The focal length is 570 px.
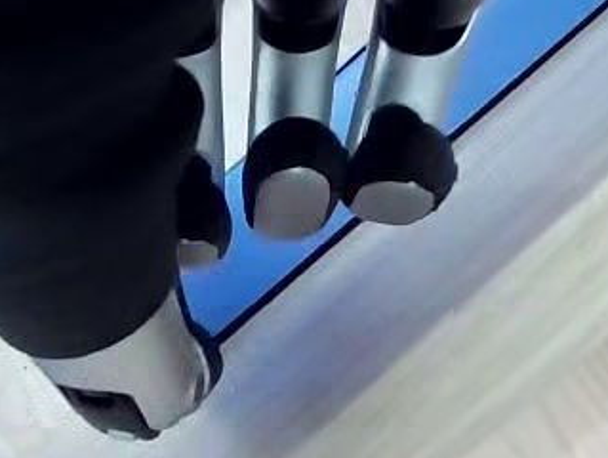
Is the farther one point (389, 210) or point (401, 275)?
point (401, 275)

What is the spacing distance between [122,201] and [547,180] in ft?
0.35

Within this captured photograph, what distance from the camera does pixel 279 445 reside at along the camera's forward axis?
0.11 meters

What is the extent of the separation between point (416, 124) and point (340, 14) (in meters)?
0.03

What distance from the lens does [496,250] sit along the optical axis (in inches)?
4.86

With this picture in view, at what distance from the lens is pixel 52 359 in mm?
71

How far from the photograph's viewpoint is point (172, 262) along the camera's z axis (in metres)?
0.08

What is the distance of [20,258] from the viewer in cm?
5.7

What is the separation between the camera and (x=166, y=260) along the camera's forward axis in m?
0.08

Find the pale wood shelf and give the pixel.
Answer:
(515, 390)

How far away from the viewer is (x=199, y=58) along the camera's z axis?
11.3cm

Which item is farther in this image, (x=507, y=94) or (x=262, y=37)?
(x=507, y=94)

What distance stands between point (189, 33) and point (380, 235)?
0.418 ft

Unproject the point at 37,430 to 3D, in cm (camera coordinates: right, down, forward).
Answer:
(-18.2, 13.8, 35.7)

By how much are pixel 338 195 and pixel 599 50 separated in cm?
11.8

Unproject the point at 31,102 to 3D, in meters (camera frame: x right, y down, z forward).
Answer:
(-0.024, -0.011, 0.049)

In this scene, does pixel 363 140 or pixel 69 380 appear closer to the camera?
pixel 69 380

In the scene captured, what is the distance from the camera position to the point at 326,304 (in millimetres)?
167
